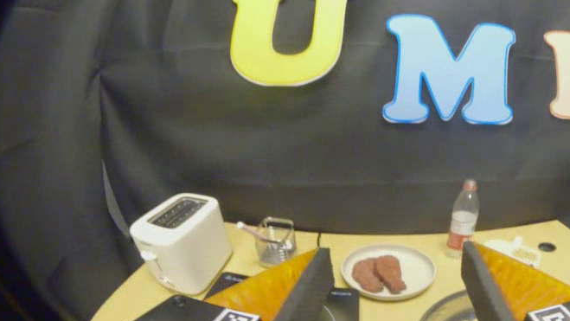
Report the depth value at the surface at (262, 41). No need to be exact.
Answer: ~67 cm
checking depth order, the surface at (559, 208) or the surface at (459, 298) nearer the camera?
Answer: The surface at (459, 298)
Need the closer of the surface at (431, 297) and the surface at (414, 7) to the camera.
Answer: The surface at (431, 297)
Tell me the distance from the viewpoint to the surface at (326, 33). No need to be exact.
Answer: ~63 cm
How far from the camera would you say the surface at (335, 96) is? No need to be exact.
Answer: ~67 cm
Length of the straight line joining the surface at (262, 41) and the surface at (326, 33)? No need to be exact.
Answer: ~17 cm
